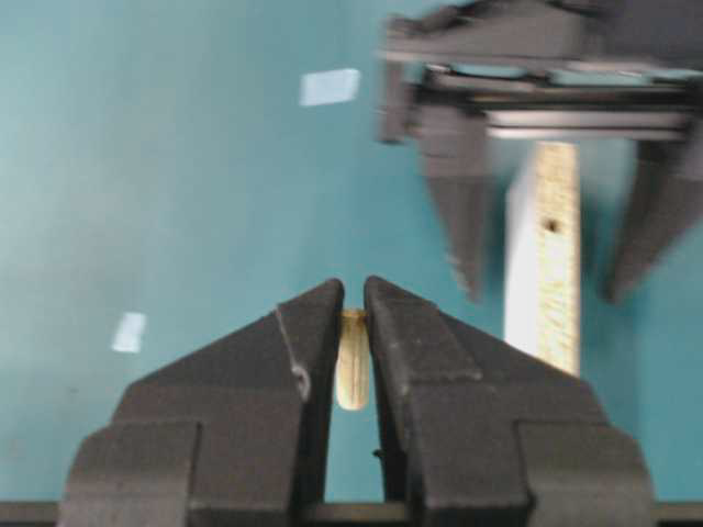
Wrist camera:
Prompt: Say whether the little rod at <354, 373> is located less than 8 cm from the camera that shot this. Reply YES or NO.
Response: NO

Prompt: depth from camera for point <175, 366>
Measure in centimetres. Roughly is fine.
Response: about 10 cm

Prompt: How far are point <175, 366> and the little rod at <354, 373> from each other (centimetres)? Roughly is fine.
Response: about 5 cm

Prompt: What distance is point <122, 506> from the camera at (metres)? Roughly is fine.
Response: about 0.08 m

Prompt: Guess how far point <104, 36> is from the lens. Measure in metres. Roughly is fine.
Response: about 0.36 m

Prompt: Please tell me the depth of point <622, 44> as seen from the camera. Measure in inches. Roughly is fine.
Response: about 8 in

